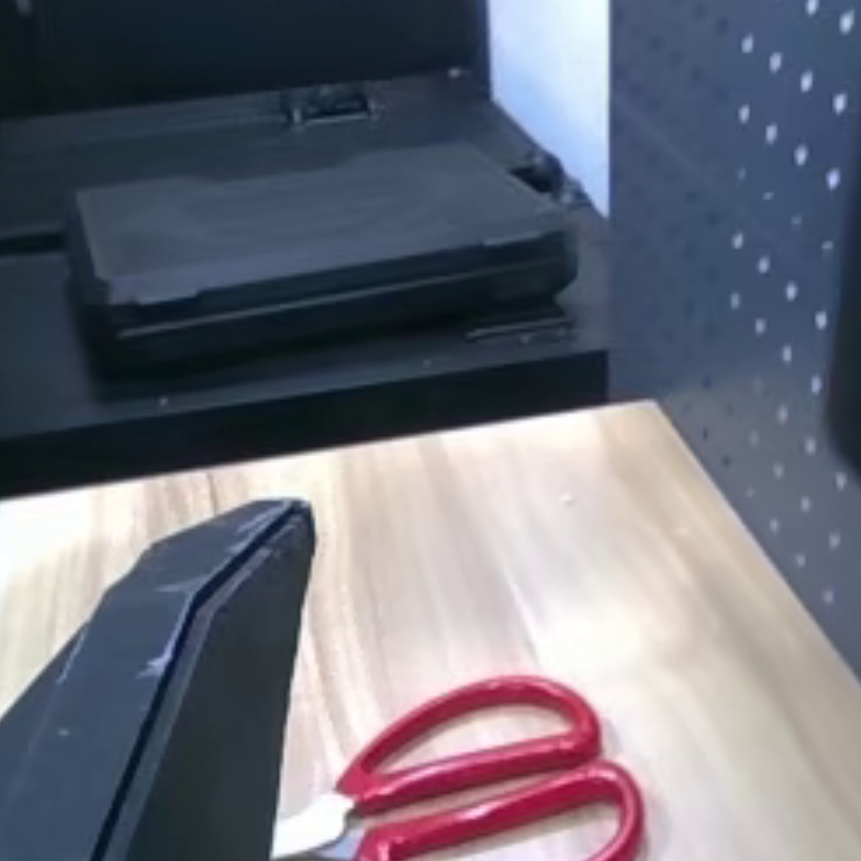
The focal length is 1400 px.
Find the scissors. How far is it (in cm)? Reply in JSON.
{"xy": [330, 831], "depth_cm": 41.0}
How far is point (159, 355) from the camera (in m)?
0.88
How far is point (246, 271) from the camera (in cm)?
89.0
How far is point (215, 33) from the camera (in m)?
1.40
